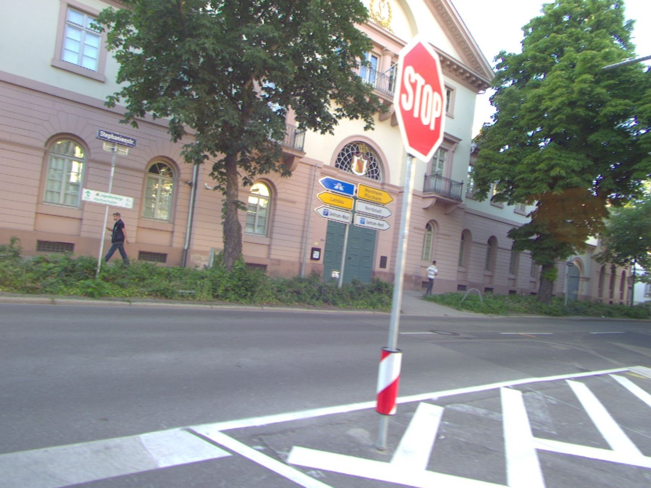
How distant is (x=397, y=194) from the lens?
73.5ft

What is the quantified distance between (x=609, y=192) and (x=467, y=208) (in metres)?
7.99

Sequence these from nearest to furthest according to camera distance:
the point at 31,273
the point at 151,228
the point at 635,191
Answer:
the point at 31,273 < the point at 151,228 < the point at 635,191

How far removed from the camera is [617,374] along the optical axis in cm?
751

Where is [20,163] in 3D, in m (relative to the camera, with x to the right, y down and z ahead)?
(-9.81, -2.49, 13.32)

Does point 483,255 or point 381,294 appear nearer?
point 381,294

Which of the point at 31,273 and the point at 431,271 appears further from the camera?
the point at 431,271

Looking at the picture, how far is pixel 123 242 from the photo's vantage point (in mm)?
13714

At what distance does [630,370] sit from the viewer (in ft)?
26.6

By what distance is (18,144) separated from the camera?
13219 millimetres

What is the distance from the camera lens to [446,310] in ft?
55.7

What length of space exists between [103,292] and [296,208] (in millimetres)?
10502

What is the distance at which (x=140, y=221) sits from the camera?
50.9 feet

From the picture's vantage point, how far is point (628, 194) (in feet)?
69.7

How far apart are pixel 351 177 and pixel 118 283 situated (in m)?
13.4

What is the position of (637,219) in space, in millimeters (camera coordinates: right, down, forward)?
(22627, -1695, 28455)

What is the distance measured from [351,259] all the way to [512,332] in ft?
33.6

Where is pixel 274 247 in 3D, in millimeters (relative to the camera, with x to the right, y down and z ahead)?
(-2255, 171, 17885)

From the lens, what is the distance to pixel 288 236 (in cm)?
1825

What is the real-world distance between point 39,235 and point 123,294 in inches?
257

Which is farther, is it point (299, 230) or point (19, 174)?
point (299, 230)

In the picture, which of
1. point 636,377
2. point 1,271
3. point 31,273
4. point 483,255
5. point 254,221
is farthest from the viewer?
point 483,255

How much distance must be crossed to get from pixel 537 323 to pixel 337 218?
9.79 m
